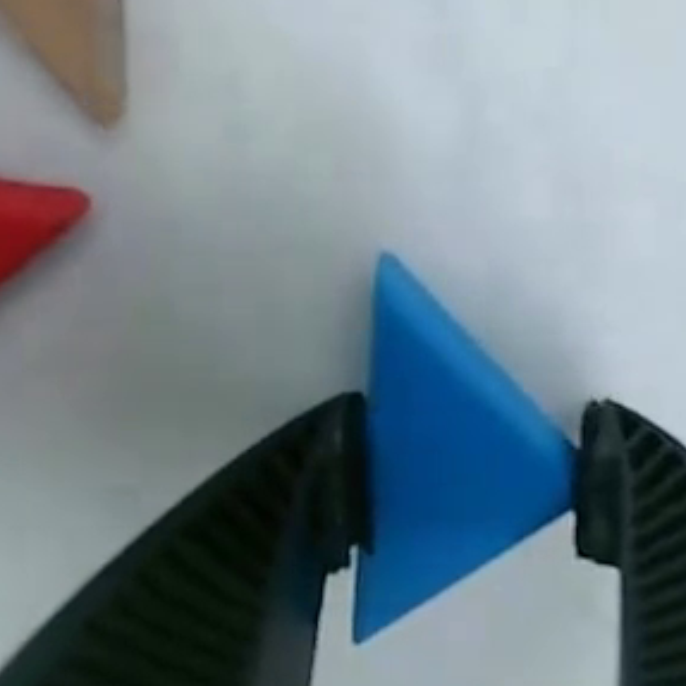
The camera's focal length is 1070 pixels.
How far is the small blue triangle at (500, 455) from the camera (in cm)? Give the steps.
Real span ≈ 2.3 cm
Endpoints: (365, 447), (575, 460)
Span in the image = √((575 − 365)² + (460 − 447)²) = 210 px
Depth = focal length × real span ÷ span in the image = 1070 × 2.3 ÷ 210 = 11.7 cm
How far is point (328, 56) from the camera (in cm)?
10.3
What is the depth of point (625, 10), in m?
0.099
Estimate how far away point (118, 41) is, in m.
0.100
